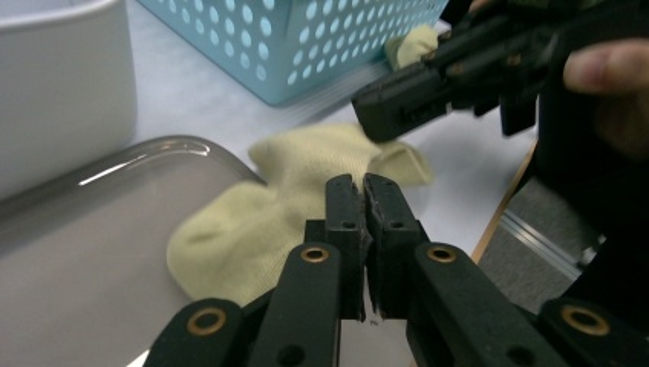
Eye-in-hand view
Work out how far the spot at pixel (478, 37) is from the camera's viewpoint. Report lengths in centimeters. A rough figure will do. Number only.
16
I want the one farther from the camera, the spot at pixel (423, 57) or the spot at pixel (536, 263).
spot at pixel (536, 263)
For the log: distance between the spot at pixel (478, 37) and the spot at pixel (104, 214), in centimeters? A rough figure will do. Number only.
19
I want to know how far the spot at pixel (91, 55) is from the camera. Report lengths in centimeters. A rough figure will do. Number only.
12
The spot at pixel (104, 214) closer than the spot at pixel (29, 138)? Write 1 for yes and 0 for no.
0
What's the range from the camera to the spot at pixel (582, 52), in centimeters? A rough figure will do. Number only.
13
